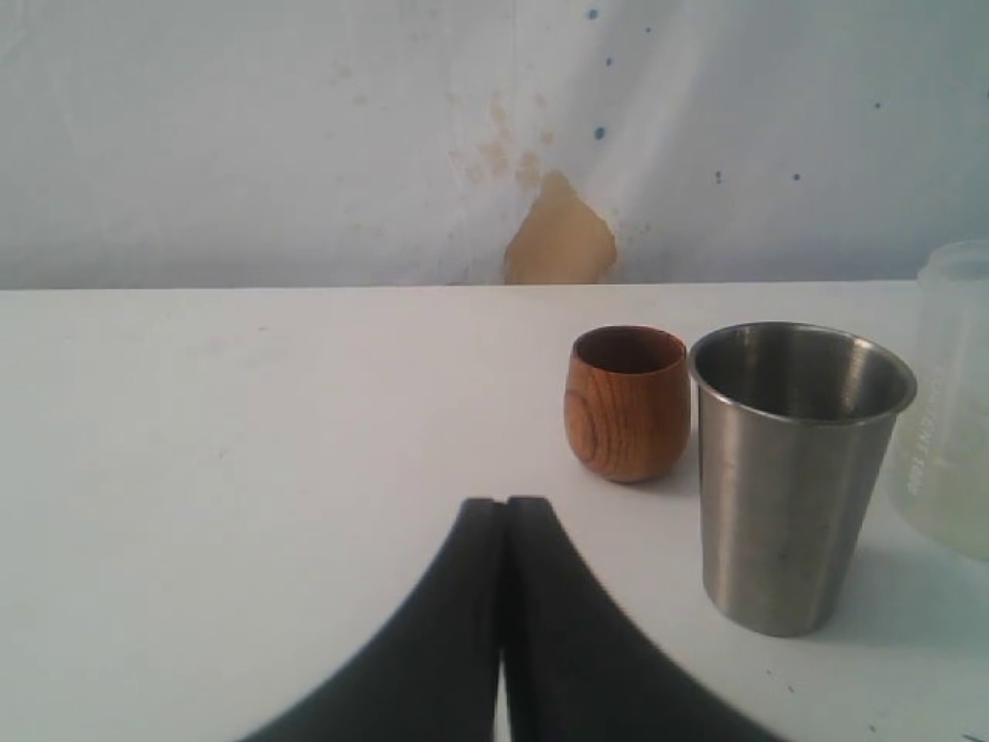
- Report fingertip-to-brown cup range. Roughly is fine.
- 29 cm.
